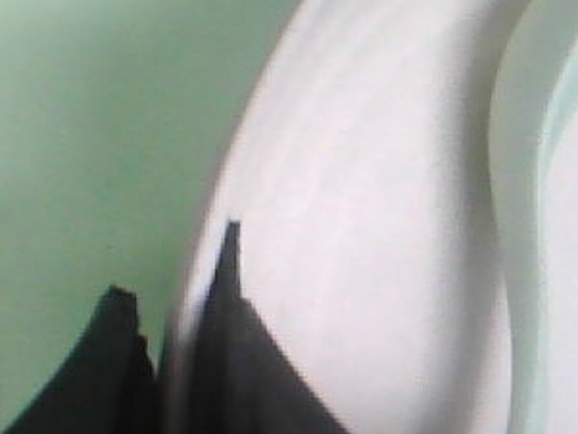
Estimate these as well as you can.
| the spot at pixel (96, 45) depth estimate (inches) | 9 |
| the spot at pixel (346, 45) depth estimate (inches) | 6 |
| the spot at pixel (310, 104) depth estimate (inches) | 6 |
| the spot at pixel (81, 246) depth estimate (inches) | 9 |
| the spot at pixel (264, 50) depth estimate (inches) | 10 |
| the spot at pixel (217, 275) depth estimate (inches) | 5 |
